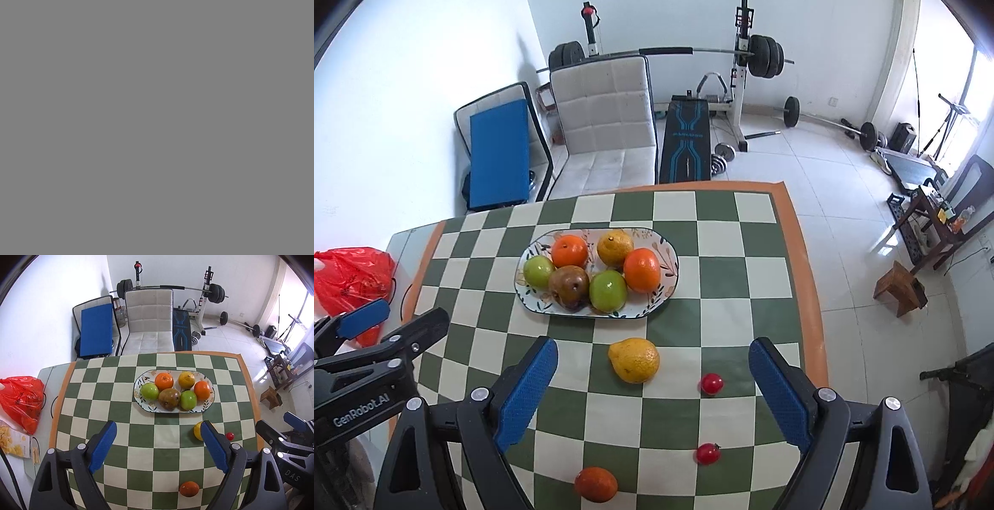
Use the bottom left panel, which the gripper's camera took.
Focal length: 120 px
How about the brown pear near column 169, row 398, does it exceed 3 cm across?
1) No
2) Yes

2

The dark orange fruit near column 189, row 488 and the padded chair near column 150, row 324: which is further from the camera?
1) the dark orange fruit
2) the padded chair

2

